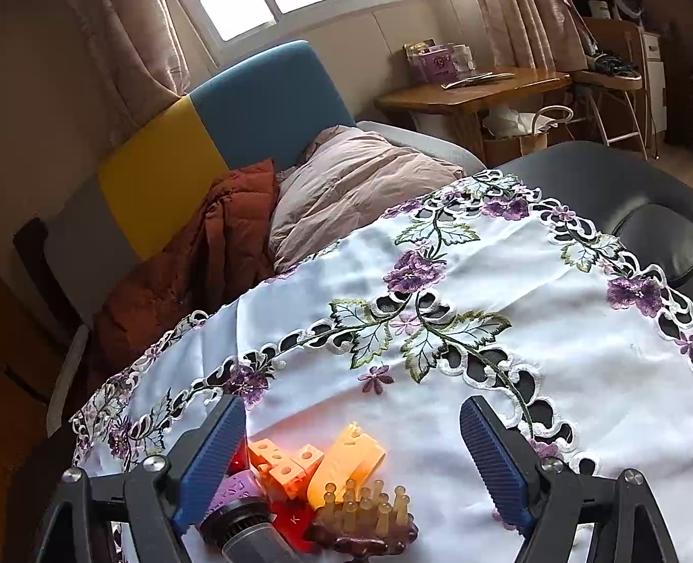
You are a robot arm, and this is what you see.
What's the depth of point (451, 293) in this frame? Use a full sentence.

The photo places point (451, 293) at a depth of 11.3 inches.

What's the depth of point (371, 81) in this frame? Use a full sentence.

The photo places point (371, 81) at a depth of 41.7 inches.

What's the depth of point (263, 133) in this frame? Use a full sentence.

The photo places point (263, 133) at a depth of 31.4 inches.

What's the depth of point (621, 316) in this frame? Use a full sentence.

The photo places point (621, 316) at a depth of 7.5 inches.

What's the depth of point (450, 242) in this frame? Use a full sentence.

The photo places point (450, 242) at a depth of 13.4 inches.

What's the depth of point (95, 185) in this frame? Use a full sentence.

The photo places point (95, 185) at a depth of 28.9 inches.

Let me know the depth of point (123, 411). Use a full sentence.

The estimated depth of point (123, 411) from the camera is 14.2 inches.

